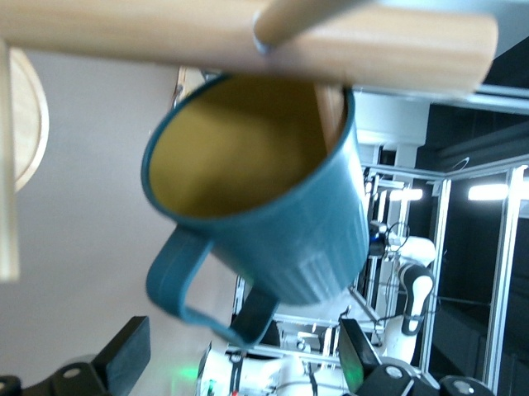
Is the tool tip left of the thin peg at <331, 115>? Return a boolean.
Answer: true
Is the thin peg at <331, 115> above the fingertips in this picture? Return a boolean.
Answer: true
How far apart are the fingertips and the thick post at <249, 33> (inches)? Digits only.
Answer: 5.2
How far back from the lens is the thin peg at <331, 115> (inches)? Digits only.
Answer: 4.5
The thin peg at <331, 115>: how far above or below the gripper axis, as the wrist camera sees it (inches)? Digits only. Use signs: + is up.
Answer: +3.8
